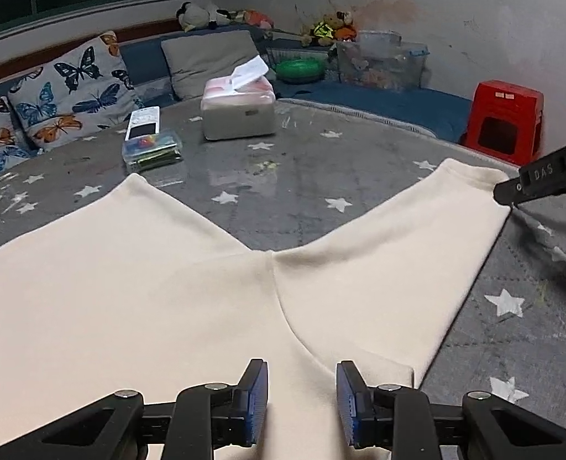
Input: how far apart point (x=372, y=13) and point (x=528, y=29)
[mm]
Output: 895 mm
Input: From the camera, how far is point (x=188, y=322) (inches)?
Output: 8.6 in
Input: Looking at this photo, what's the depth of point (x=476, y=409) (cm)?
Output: 8.1 cm
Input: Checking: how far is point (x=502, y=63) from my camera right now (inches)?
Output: 67.7 in
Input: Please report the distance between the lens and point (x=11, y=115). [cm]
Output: 160.4 cm
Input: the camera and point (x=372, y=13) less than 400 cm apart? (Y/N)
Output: Y
